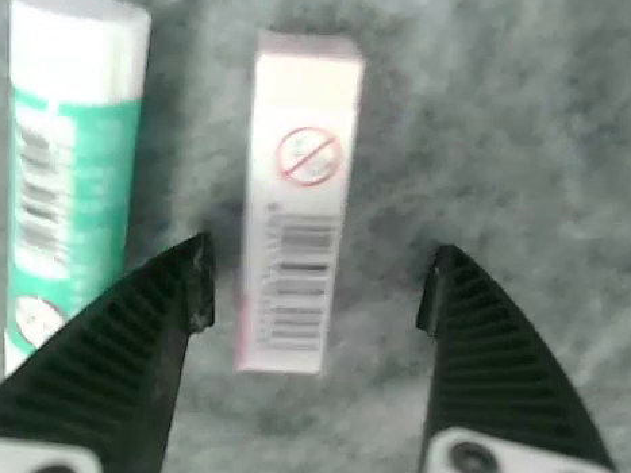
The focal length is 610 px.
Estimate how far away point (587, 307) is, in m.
0.123
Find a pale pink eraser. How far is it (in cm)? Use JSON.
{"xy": [299, 199], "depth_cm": 9.7}
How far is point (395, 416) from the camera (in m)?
0.134
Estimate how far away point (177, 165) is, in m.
0.111
